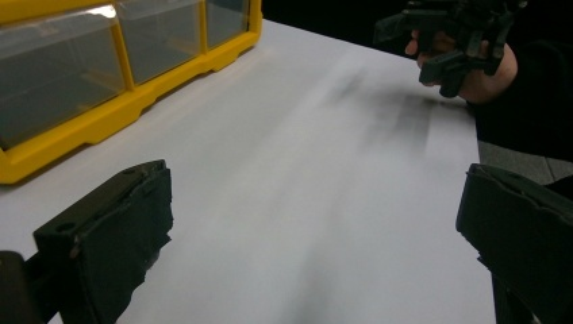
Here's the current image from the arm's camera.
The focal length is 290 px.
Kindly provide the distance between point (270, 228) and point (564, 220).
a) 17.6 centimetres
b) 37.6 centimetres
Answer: a
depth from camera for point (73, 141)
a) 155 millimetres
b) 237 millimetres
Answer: b
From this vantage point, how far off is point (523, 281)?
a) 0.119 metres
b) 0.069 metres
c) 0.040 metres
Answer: b
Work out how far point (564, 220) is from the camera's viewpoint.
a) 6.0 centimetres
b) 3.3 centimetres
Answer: a
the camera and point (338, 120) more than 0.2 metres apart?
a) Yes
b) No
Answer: a
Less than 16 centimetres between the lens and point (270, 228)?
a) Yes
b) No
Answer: b
